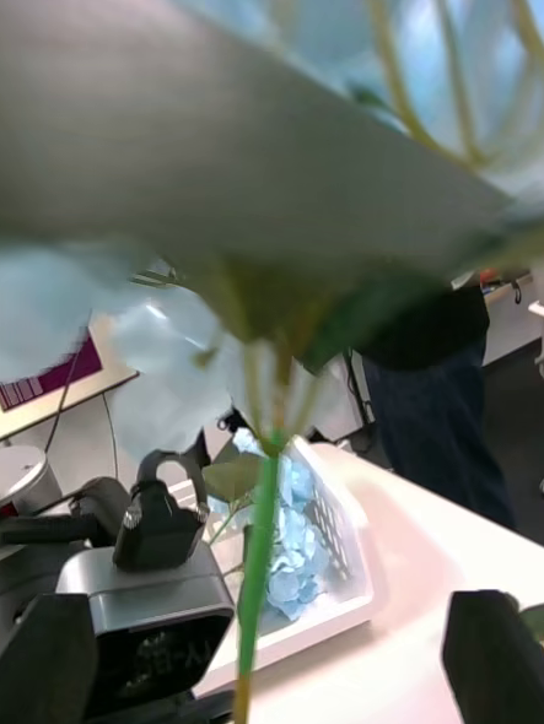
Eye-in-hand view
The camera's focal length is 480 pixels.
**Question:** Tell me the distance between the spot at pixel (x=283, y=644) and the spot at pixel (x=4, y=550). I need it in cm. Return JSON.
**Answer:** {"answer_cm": 32.9}

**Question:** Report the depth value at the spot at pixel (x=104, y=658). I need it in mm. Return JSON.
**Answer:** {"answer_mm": 113}

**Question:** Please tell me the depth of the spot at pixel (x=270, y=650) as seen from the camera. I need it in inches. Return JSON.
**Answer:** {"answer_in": 18.2}

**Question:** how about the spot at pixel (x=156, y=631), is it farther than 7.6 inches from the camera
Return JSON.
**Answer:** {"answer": false}

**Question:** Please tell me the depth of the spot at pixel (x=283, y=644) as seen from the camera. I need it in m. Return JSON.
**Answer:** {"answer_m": 0.464}

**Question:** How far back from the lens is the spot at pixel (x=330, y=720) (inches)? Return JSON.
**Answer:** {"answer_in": 16.3}

